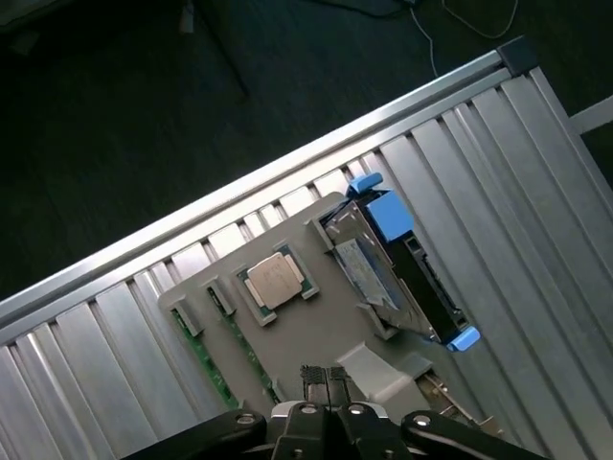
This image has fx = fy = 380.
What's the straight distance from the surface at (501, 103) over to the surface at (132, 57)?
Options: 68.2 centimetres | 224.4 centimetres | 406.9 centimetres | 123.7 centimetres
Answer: 123.7 centimetres
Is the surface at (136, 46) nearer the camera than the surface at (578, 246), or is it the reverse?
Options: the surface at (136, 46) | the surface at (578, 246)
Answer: the surface at (578, 246)
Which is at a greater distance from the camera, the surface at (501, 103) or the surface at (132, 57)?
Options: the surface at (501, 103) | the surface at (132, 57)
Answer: the surface at (132, 57)
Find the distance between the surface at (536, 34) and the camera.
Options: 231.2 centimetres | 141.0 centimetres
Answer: 141.0 centimetres
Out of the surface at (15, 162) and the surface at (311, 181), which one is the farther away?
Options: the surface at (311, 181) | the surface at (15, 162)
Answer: the surface at (15, 162)
